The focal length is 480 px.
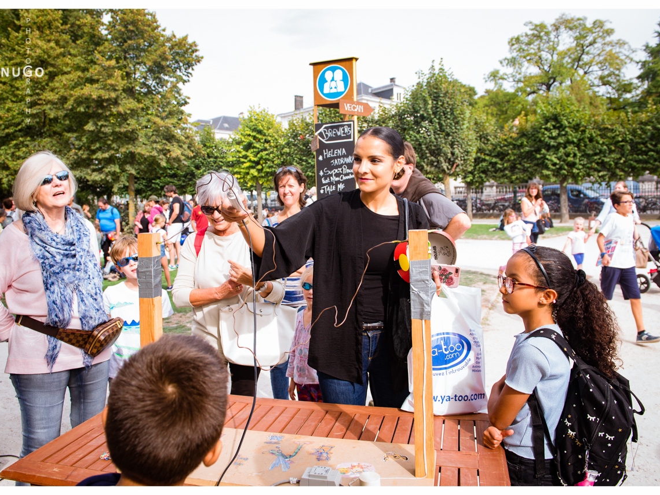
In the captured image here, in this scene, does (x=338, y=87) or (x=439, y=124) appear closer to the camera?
(x=338, y=87)

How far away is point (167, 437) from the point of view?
1.14 metres

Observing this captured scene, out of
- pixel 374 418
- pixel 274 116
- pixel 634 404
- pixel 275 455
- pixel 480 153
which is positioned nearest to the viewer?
pixel 275 455

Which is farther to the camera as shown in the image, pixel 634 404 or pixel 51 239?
pixel 634 404

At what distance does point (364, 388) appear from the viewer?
2165mm

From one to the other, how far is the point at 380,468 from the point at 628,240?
524 centimetres

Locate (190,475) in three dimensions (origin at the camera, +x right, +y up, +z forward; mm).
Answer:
(-469, -767, 1607)

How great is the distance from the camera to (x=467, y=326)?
6.86ft

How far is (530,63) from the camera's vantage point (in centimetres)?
3667

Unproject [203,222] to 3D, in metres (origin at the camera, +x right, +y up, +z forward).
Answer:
(-1.41, 0.28, 5.28)

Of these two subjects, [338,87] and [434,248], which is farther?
[338,87]

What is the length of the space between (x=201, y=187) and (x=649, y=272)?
8251 millimetres

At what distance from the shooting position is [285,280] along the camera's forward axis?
3060mm

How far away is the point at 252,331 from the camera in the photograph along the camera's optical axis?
269 centimetres

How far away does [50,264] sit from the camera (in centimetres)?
229

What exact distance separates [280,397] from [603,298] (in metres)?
1.93

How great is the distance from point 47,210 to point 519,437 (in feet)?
7.78

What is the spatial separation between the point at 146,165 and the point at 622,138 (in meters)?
24.0

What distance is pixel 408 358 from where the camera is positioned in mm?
2003

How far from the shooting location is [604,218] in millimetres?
6637

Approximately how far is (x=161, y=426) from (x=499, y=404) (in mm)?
1279

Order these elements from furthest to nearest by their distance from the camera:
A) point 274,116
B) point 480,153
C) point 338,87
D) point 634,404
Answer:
point 274,116, point 480,153, point 338,87, point 634,404

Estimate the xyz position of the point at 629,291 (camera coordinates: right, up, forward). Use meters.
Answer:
(3.45, -0.51, 5.50)
